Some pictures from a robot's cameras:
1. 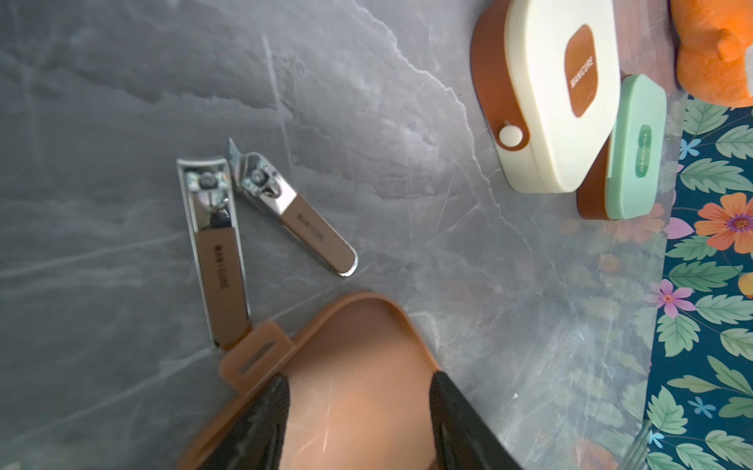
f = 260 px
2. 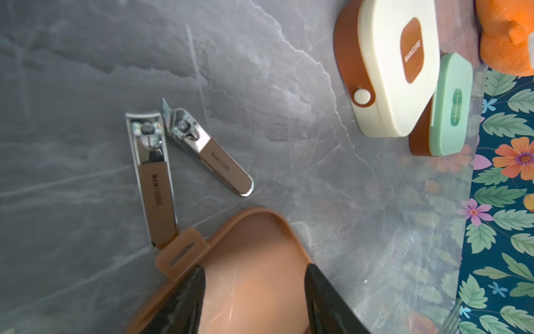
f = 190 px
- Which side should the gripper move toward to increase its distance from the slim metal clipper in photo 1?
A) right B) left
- A) right
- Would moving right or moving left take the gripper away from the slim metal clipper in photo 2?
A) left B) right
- B) right
